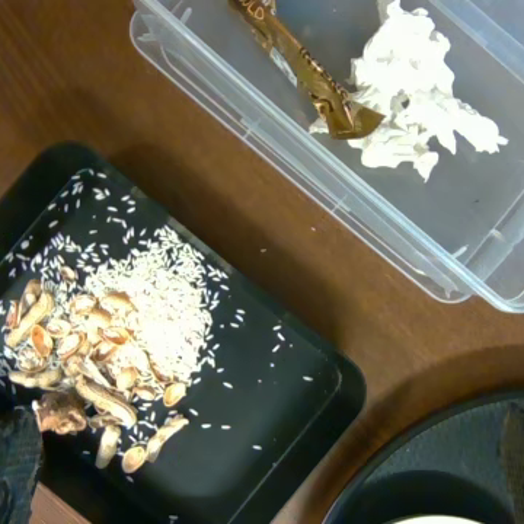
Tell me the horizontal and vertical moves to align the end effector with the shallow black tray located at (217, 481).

4.2 cm to the left, 22.1 cm down

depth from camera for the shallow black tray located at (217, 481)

approx. 34.3 cm

